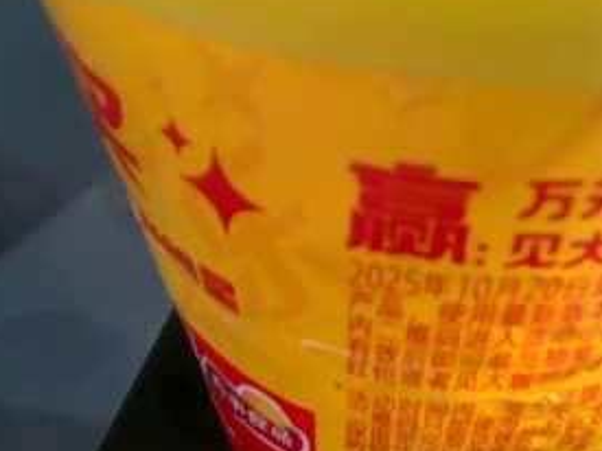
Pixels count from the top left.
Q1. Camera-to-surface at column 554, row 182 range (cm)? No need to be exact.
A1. 4 cm

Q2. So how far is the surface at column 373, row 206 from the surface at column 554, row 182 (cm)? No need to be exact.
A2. 1 cm

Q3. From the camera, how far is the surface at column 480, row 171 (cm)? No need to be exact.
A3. 4 cm

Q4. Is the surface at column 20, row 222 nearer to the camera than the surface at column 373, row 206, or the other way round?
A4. The surface at column 373, row 206

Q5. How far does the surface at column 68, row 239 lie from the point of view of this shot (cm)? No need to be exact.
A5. 32 cm

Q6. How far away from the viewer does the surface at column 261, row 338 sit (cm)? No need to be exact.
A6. 5 cm

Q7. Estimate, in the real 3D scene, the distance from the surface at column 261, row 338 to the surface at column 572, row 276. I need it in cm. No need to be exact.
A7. 2 cm

